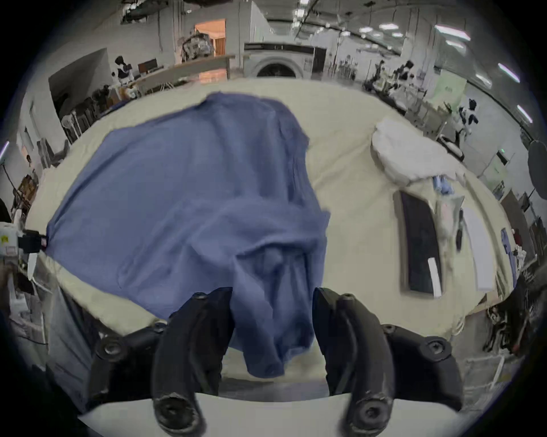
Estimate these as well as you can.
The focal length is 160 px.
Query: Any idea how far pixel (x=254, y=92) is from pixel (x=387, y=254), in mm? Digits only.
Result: 604
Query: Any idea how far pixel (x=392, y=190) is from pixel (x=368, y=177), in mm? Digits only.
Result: 46
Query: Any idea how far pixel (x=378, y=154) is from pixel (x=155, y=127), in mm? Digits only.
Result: 527
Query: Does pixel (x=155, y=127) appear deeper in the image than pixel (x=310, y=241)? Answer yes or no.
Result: Yes.
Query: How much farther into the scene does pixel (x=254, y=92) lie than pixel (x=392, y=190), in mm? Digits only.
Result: 242
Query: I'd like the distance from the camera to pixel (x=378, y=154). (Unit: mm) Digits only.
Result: 240
